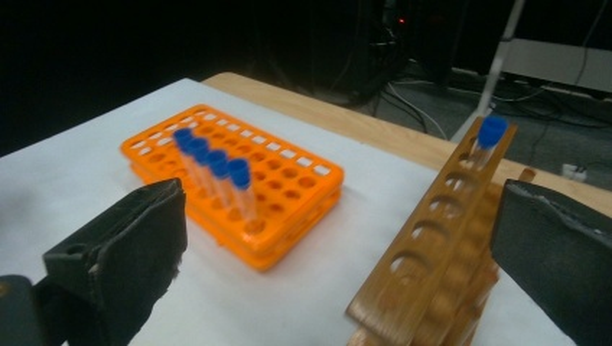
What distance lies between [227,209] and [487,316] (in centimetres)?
22.6

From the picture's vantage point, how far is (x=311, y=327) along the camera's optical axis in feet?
0.795

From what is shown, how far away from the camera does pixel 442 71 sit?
1569 mm

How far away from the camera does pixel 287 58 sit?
5.270 feet

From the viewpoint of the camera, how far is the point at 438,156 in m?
0.425

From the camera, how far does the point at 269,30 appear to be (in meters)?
1.549

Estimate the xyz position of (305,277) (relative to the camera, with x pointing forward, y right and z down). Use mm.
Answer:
(275, 0, 93)

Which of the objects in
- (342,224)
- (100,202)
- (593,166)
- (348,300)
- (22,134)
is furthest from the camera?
(593,166)

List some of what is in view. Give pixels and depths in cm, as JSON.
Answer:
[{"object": "orange rack", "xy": [280, 195], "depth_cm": 28.7}]

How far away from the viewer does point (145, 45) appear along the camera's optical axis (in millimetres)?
1121

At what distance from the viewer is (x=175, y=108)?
1.730 ft

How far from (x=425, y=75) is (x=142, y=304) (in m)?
2.185

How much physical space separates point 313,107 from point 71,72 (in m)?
0.805

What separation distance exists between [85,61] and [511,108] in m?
1.888

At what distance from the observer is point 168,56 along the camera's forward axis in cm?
123.4

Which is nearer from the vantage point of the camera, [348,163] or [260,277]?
[260,277]

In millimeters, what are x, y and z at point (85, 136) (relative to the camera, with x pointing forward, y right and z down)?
(476, -336, -55)

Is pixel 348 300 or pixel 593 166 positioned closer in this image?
pixel 348 300
